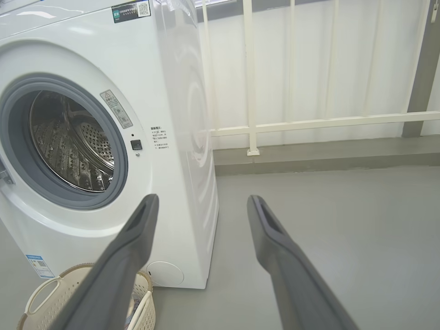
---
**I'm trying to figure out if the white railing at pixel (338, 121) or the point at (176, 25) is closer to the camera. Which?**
point at (176, 25)

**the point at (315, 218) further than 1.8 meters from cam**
no

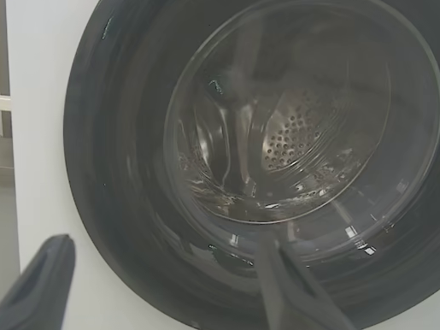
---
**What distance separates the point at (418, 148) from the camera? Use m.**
0.51

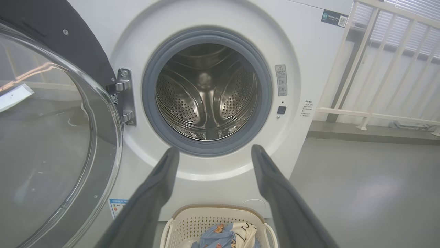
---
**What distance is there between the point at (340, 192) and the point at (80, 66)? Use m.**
1.16

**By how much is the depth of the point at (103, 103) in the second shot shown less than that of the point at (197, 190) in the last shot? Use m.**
0.16

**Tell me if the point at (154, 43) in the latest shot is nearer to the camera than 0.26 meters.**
no

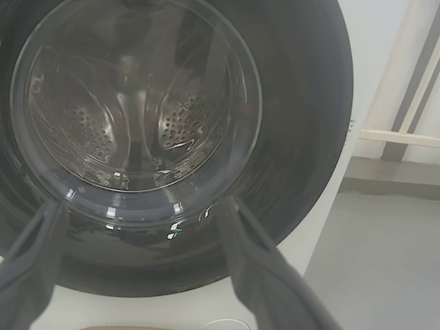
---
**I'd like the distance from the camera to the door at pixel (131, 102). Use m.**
0.45

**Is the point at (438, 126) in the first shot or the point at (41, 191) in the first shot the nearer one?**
point at (41, 191) in the first shot

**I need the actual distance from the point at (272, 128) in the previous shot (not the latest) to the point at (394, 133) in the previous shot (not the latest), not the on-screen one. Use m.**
1.89

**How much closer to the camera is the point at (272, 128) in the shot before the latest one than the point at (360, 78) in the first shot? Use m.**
0.75

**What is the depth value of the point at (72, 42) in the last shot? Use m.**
0.38

